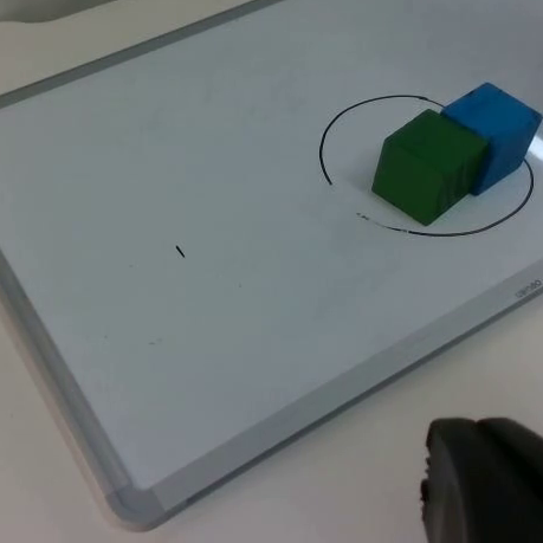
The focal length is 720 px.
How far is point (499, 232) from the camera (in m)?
0.505
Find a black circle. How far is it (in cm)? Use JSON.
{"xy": [400, 96], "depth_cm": 60.4}
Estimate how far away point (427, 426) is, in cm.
41.6
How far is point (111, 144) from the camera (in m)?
0.582
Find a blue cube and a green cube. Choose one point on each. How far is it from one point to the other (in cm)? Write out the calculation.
Blue cube: at (489, 111), depth ≈ 50.8 cm
Green cube: at (431, 159), depth ≈ 48.4 cm
Gap across the image ≈ 6.0 cm
Depth gap = 50.8 - 48.4 = 2.4 cm
Distance = √(gap across the image² + depth gap²) = √(6.0² + 2.4²) = 6.5 cm
